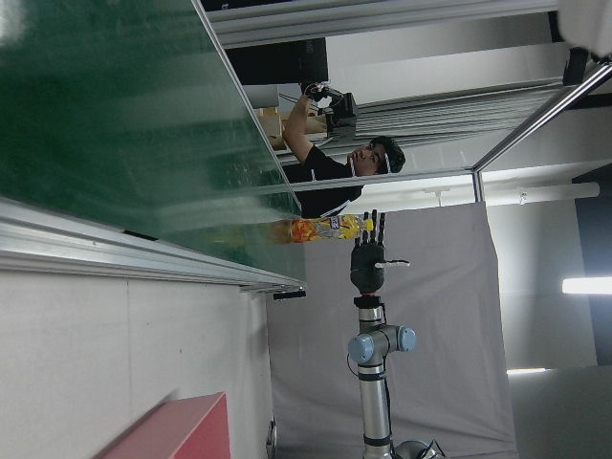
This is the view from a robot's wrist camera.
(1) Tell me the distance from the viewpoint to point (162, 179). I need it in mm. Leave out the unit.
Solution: 314
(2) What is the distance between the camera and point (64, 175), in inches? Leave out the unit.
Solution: 7.9
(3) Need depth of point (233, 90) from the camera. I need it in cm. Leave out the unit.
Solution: 59.8
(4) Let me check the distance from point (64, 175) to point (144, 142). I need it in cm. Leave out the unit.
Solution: 9.6
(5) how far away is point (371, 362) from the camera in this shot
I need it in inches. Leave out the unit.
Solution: 50.3
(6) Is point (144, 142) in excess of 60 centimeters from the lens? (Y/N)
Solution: N.
